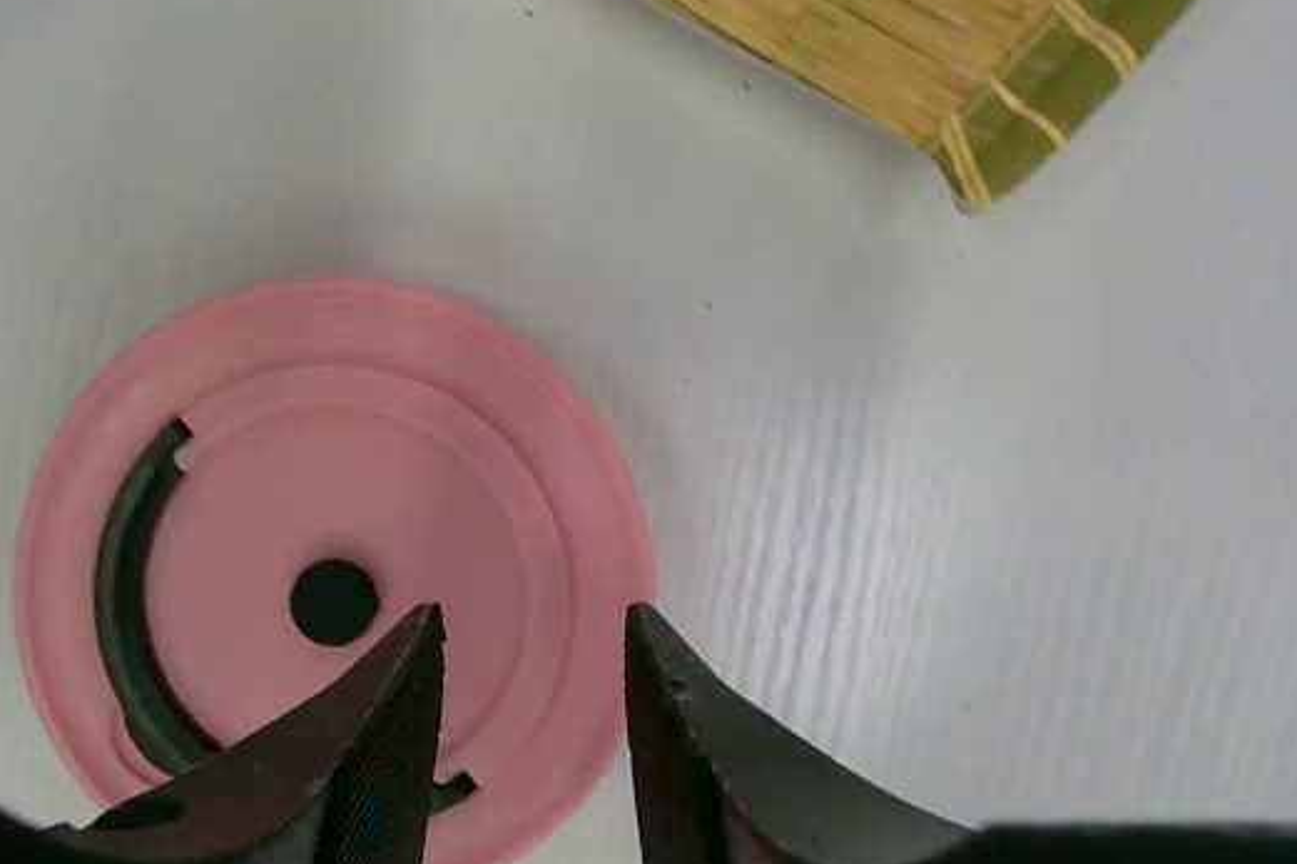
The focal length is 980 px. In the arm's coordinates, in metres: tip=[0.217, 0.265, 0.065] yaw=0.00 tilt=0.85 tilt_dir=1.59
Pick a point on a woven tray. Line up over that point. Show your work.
Woven tray: at (977, 16)
Where the gripper would land: (533, 590)
Error right in the image ≈ 0.077 m
Error up in the image ≈ 0.102 m
Image right, in the arm's axes = (cos(yaw), sin(yaw)) = (cos(0.00), sin(0.00)) = (1.000, 0.000)
Image up, in the arm's axes = (-sin(yaw), cos(yaw)) = (0.000, 1.000)
Move = error right × image right + error up × image up = 0.077 × (1.000, 0.000) + 0.102 × (0.000, 1.000) = (0.077, 0.102) m
New position = tip + move = (0.217, 0.265) + (0.077, 0.102) = (0.294, 0.367) m
Distance to move = √(0.077² + 0.102²) = 0.128 m
Lined up to begin with (within 0.02 m)? 0.128 ≥ 0.02, so no
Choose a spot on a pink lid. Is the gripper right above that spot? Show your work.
Pink lid: at (312, 459)
Where the gripper would land: (533, 590)
Error right in the image ≈ -0.042 m
Error up in the image ≈ 0.024 m
Image right, in the arm's axes = (cos(yaw), sin(yaw)) = (cos(0.00), sin(0.00)) = (1.000, 0.000)
Image up, in the arm's axes = (-sin(yaw), cos(yaw)) = (0.000, 1.000)
Move = error right × image right + error up × image up = -0.042 × (1.000, 0.000) + 0.024 × (0.000, 1.000) = (-0.042, 0.024) m
New position = tip + move = (0.217, 0.265) + (-0.042, 0.024) = (0.175, 0.289) m
Distance to move = √((-0.042)² + 0.024²) = 0.048 m
Lined up (within 0.02 m)? 0.048 ≥ 0.02, so no
